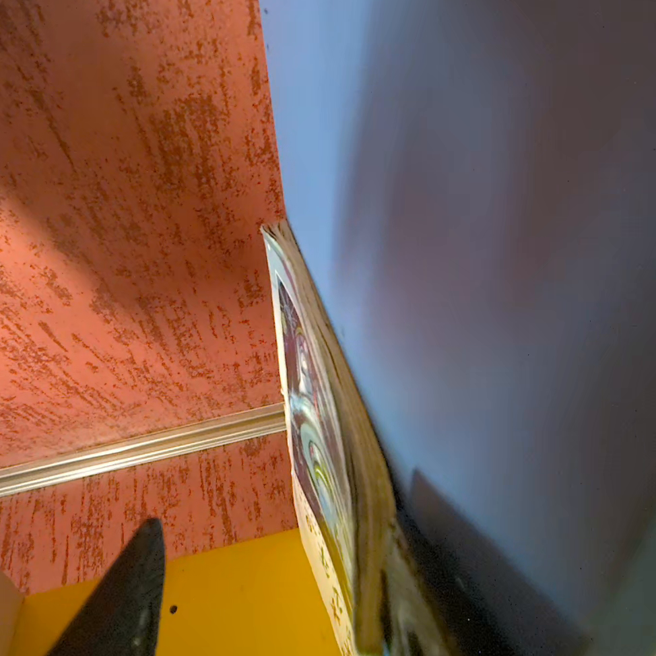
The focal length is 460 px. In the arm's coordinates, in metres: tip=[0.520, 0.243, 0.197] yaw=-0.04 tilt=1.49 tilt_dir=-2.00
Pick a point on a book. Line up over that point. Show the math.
Book: pixel (399, 651)
Where the gripper would land: (424, 509)
Error right in the picture ≈ 0.020 m (measured parallel to the ground, though from here the point appears left of the landing spot)
Error up in the picture ≈ 0.009 m (measured parallel to the ground, though from here the point appears below the landing spot)
Picture right, in the arm's axes = (cos(yaw), sin(yaw)) = (cos(-0.04), sin(-0.04)) = (0.999, -0.040)
Picture up, in the arm's axes = (-sin(yaw), cos(yaw)) = (0.040, 0.999)
Move = error right × picture right + error up × picture up = 0.020 × (0.999, -0.040) + 0.009 × (0.040, 0.999) = (0.020, 0.008) m
Goal = tip + move = (0.520, 0.243) + (0.020, 0.008) = (0.540, 0.251) m
Length of the move = √(0.020² + 0.008²) = 0.022 m
Lined up to begin with (within 0.02 m)? 0.022 ≥ 0.02, so no
